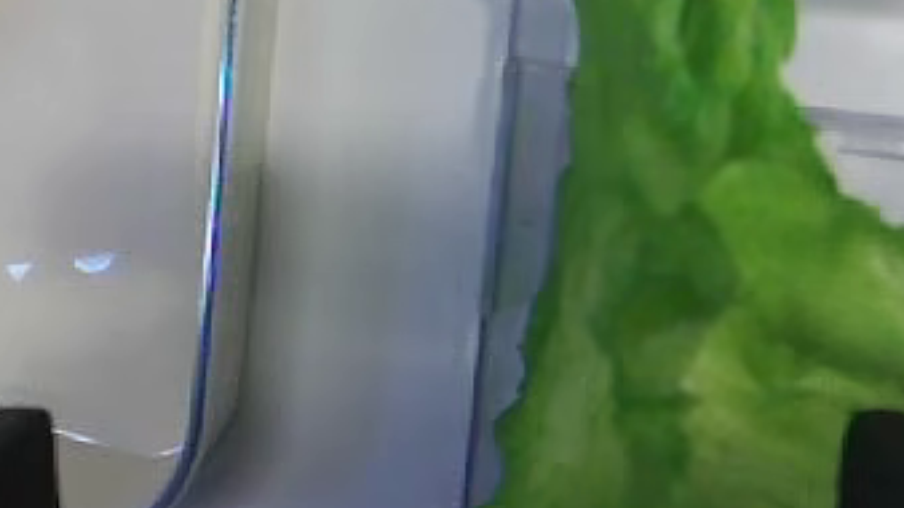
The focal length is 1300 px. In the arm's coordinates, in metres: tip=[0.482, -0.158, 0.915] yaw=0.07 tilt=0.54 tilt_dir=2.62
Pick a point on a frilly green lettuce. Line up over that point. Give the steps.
Frilly green lettuce: at (694, 303)
Spot straight below the gripper: (558, 415)
Offset right in the image ≈ 0.016 m
Offset up in the image ≈ 0.015 m
Image right, in the arm's axes = (cos(yaw), sin(yaw)) = (cos(0.07), sin(0.07)) = (0.998, 0.070)
Image up, in the arm's axes = (-sin(yaw), cos(yaw)) = (-0.070, 0.998)
Move = offset right × image right + offset up × image up = 0.016 × (0.998, 0.070) + 0.015 × (-0.070, 0.998) = (0.015, 0.016) m
Target = tip + move = (0.482, -0.158) + (0.015, 0.016) = (0.497, -0.142) m
Distance to move = √(0.015² + 0.016²) = 0.022 m
Lined up already (within 0.02 m)? 0.022 ≥ 0.02, so no
